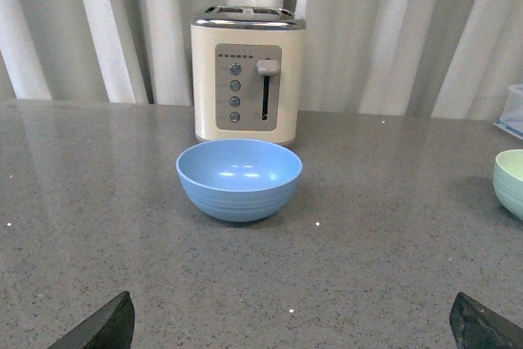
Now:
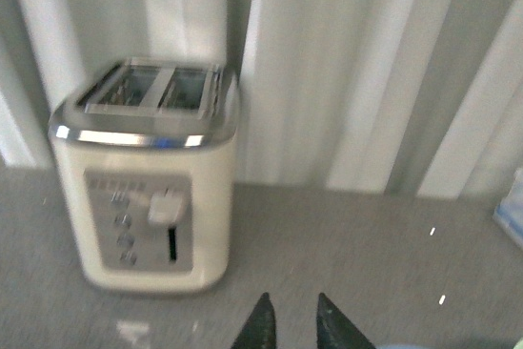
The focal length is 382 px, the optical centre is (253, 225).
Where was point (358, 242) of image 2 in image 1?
[387, 136]
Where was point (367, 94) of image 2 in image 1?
[390, 31]
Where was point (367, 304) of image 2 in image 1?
[397, 161]
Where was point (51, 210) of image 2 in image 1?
[155, 122]
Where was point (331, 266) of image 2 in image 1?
[368, 146]
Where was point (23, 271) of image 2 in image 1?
[151, 146]
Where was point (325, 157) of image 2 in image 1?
[358, 85]
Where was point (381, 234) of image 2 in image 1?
[404, 133]
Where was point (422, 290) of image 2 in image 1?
[437, 157]
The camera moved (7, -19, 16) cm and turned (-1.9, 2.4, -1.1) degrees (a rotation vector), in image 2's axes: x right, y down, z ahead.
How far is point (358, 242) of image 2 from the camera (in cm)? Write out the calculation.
In image 1: (387, 136)
Lens distortion: small
Corrected for the turn = (387, 136) rotated by (1.9, -2.4, 1.1) degrees = (372, 126)
Shift in y = 126 - 242 = -116 px
Pixels from centre = 126 - 225 = -99 px
Depth = (focal length * move down - pixels from centre * move ahead) / shift = (382 * (-19) - (-99) * 16) / (-116) = (-7258 - (-1584)) / (-116) = -5674 / (-116) = 48.9 cm
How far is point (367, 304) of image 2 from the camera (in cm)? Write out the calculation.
In image 1: (397, 161)
Lens distortion: small
Corrected for the turn = (397, 161) rotated by (1.9, -2.4, 1.1) degrees = (381, 152)
Shift in y = 152 - 304 = -152 px
Pixels from centre = 152 - 225 = -73 px
Depth = (focal length * move down - pixels from centre * move ahead) / shift = (382 * (-19) - (-73) * 16) / (-152) = (-7258 - (-1168)) / (-152) = -6090 / (-152) = 40.1 cm
